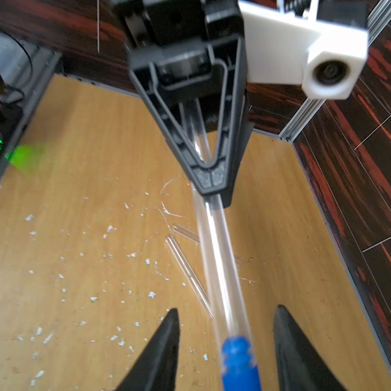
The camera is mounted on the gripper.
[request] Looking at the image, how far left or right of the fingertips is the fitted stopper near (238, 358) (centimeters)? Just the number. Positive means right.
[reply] 0.6
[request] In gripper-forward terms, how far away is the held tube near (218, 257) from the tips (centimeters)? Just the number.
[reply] 1.9
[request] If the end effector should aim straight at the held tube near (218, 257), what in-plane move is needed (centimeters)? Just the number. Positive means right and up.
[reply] -0.3, 1.5
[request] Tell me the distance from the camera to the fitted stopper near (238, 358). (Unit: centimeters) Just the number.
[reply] 9.0
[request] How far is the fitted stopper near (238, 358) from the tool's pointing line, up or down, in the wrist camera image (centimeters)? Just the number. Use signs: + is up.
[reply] -0.9
